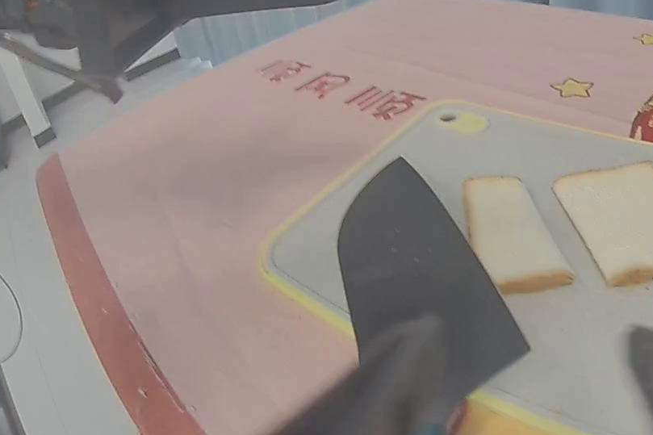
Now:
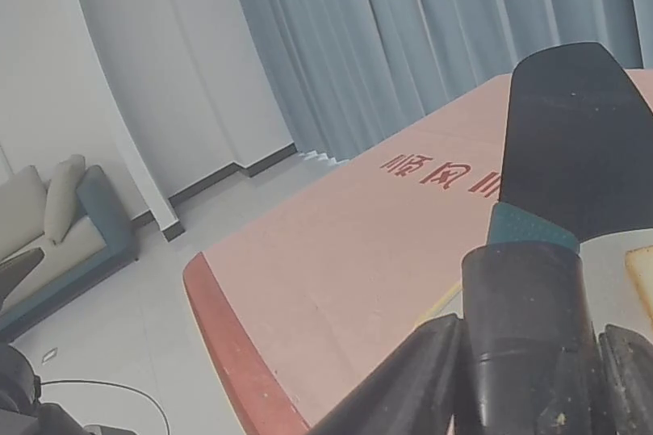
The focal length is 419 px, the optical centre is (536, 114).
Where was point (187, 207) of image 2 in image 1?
[60, 111]
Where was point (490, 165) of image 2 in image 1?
[371, 79]
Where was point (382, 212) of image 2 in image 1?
[248, 119]
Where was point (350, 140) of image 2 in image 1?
[236, 46]
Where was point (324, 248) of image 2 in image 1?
[182, 152]
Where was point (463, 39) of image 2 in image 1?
out of view
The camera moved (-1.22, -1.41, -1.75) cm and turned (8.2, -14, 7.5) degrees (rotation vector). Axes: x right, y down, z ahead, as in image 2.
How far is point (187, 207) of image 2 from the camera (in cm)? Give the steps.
Same point in image 1: (60, 111)
Lens distortion: too large to triangulate
Depth by eye ≈ 254.6 cm
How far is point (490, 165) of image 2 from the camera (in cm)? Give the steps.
Same point in image 1: (371, 79)
Lens distortion: too large to triangulate
Depth by eye ≈ 43.8 cm
